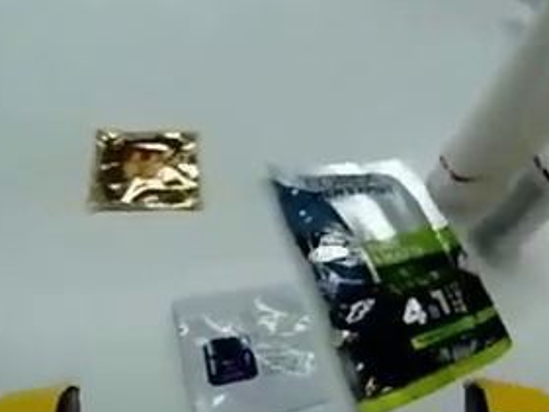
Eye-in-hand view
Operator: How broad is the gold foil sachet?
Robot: Best guess: 64 millimetres.
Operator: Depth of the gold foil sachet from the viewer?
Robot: Looks like 237 millimetres.
